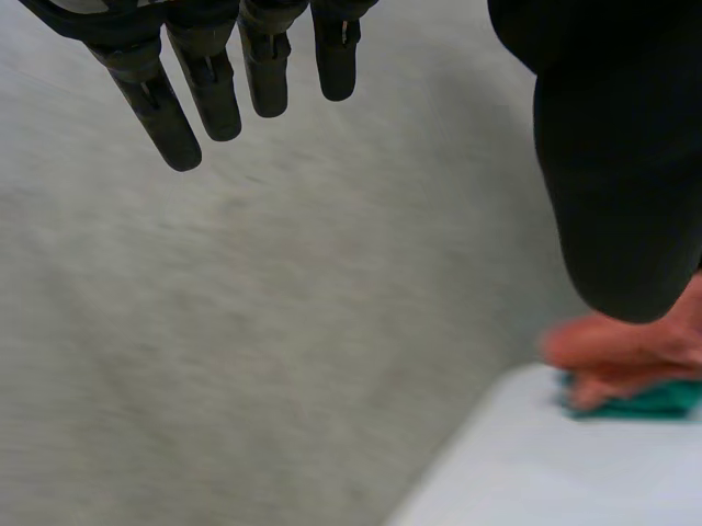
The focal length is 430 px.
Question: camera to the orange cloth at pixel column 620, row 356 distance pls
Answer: About 21.3 inches.

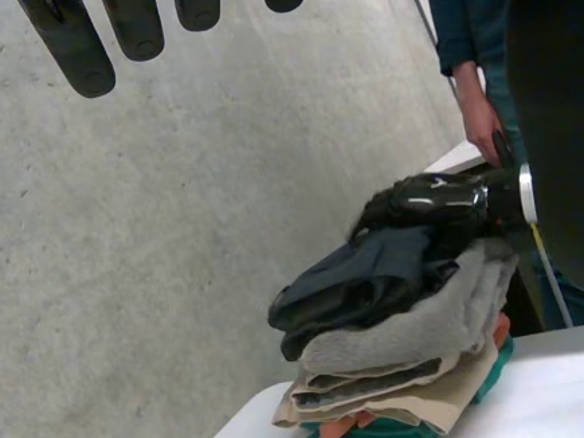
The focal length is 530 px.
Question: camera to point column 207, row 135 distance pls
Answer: About 40.7 inches.

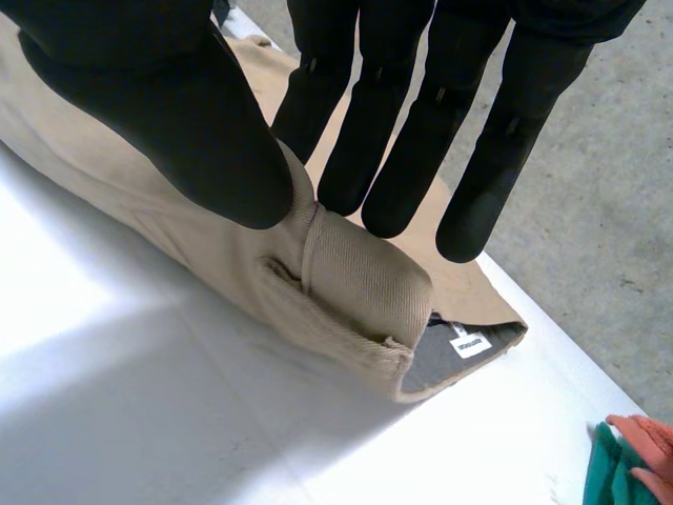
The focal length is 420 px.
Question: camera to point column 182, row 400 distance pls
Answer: About 6.3 inches.

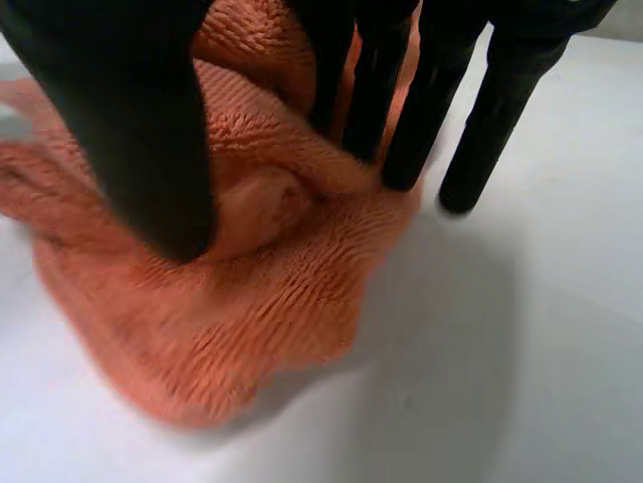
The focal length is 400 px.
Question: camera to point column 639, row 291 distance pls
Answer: About 6.3 inches.

